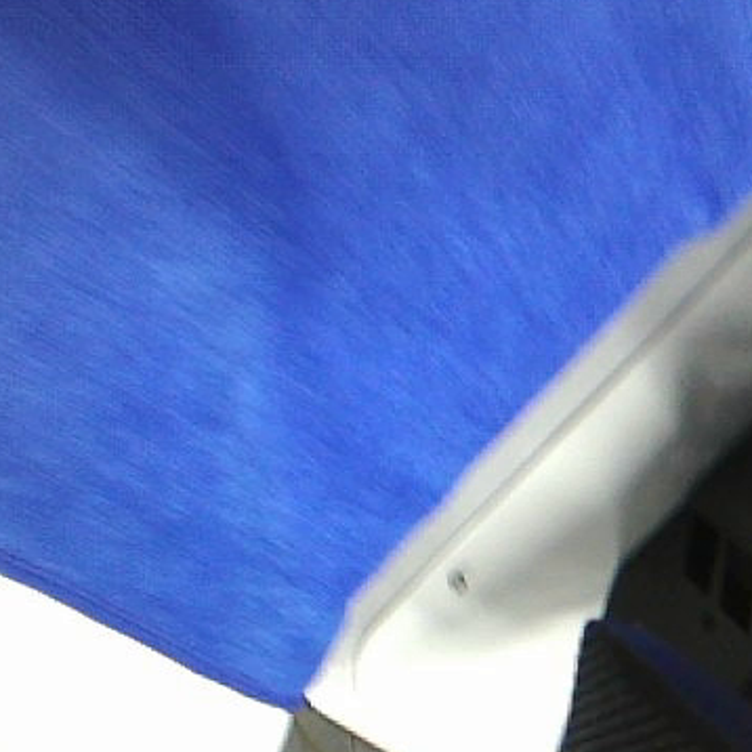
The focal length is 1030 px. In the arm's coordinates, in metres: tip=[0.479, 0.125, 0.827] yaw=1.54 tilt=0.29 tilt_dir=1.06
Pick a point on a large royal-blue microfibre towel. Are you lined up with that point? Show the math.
Large royal-blue microfibre towel: at (131, 286)
Spot straight below the gripper: (145, 371)
Gap right in the image: about -0.002 m
Gap up in the image: about 0.017 m
Image right, in the arm's axes = (cos(yaw), sin(yaw)) = (cos(1.54), sin(1.54)) = (0.031, 1.000)
Image up, in the arm's axes = (-sin(yaw), cos(yaw)) = (-1.000, 0.031)
Move = gap right * image right + gap up * image up = -0.002 * (0.031, 1.000) + 0.017 * (-1.000, 0.031) = (-0.017, -0.001) m
Target = tip + move = (0.479, 0.125) + (-0.017, -0.001) = (0.462, 0.124) m
Distance to move = sqrt((-0.017)^2 + (-0.001)^2) = 0.017 m
Lined up (within 0.02 m)? 0.017 < 0.02, so yes
